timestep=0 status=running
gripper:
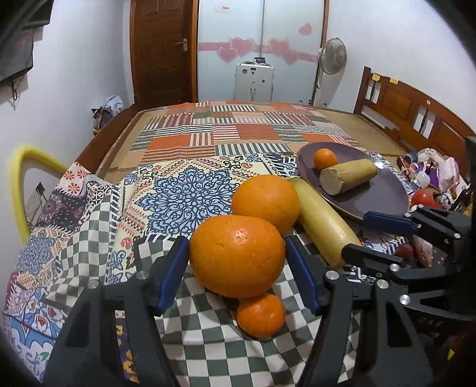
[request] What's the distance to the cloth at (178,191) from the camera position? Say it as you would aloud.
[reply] twenty-three centimetres
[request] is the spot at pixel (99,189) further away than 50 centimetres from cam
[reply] no
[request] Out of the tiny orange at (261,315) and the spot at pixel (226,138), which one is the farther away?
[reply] the spot at pixel (226,138)
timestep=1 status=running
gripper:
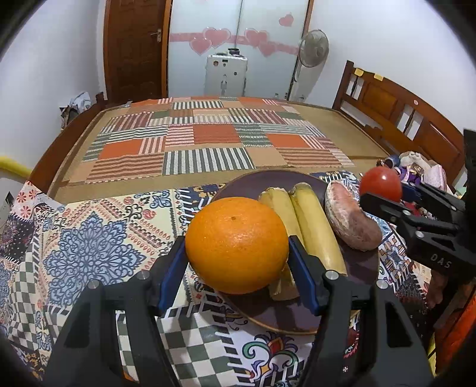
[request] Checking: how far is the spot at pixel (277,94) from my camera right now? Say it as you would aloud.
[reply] one hundred ninety-six centimetres
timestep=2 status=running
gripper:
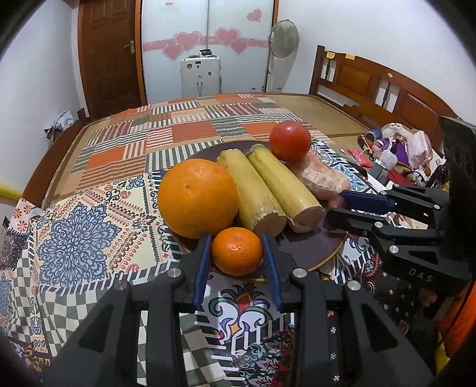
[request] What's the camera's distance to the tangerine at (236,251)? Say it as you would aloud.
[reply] ten centimetres
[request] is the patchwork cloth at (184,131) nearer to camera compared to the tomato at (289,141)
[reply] no
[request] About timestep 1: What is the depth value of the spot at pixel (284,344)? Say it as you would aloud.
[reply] eleven centimetres
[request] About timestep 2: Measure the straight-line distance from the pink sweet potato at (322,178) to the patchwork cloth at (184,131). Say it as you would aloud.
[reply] sixty-eight centimetres
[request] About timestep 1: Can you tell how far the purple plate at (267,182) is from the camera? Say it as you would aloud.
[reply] twenty-three centimetres
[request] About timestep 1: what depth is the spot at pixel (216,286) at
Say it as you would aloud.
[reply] nine centimetres
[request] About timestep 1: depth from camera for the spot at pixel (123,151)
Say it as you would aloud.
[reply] fifty-eight centimetres
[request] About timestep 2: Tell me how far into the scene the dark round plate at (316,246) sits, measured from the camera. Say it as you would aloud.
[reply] fourteen centimetres
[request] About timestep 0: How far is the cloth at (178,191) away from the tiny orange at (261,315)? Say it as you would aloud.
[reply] eighteen centimetres
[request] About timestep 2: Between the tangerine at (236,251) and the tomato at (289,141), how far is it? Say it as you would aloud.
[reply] thirteen centimetres
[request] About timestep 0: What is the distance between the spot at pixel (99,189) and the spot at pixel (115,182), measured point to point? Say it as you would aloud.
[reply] eighteen centimetres
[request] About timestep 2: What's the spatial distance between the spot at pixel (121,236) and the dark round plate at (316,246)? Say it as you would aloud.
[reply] nineteen centimetres
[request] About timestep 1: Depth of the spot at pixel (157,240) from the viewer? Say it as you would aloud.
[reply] seventeen centimetres
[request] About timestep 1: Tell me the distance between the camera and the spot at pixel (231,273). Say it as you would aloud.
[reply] nine centimetres
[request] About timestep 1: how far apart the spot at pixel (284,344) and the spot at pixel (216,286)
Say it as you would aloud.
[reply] nine centimetres
